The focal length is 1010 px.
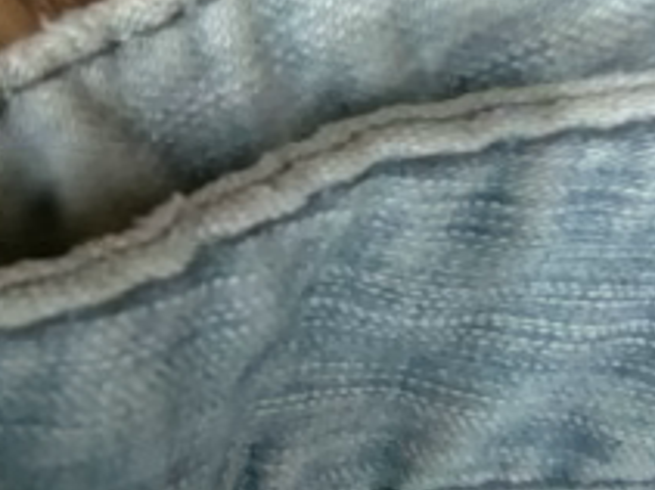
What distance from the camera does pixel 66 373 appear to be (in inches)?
3.02

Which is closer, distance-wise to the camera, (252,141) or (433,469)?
(252,141)

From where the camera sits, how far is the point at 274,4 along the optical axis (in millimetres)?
74

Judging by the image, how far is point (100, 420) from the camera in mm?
80

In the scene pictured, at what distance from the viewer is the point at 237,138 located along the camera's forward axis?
7.7 cm

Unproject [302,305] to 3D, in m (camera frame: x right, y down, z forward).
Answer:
(-0.002, 0.005, 0.085)

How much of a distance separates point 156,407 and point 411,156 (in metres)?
0.028

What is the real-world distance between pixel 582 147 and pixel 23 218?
0.045 meters

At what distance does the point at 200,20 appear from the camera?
2.84 inches

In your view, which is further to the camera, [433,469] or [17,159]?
[433,469]

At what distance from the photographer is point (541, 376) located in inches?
3.84

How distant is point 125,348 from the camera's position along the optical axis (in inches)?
3.08

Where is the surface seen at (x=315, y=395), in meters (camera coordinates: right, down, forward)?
(-0.001, 0.013, 0.090)

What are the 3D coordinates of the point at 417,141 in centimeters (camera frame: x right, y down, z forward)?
(0.6, -0.8, 8.2)

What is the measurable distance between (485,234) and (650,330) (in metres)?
0.022

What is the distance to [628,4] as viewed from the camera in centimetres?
8.4

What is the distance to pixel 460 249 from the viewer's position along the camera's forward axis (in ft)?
0.288

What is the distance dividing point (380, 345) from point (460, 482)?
2.0cm
